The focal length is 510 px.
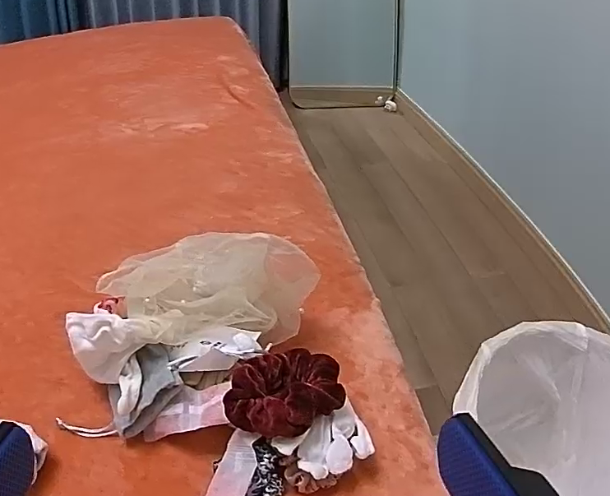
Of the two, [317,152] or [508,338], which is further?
[317,152]

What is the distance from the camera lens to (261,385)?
0.333 meters

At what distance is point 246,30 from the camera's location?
6.148 feet

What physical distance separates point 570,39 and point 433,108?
2.651 ft

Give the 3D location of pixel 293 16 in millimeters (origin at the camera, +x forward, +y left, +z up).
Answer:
(1920, 24, 944)

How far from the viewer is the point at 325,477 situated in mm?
321

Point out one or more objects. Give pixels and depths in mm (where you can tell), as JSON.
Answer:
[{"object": "patterned black-and-white band", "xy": [264, 484]}, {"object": "sheer cream mesh bag", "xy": [214, 283]}, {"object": "dark red velvet scrunchie", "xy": [284, 390], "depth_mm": 332}, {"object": "drawstring", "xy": [90, 431], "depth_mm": 349}]

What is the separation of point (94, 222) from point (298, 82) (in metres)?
1.674

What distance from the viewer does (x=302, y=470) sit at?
314mm

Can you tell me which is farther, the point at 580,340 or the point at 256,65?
the point at 256,65

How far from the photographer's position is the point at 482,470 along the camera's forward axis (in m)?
0.091

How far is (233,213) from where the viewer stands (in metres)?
0.601

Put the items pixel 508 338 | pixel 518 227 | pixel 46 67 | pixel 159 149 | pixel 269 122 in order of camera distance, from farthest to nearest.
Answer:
1. pixel 518 227
2. pixel 46 67
3. pixel 269 122
4. pixel 159 149
5. pixel 508 338

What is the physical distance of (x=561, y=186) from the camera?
1.243 metres

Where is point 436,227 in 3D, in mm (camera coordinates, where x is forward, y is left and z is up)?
(1446, -386, 62)

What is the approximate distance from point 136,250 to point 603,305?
1.113m

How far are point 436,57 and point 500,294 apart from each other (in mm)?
990

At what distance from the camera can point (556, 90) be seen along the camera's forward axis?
1.196m
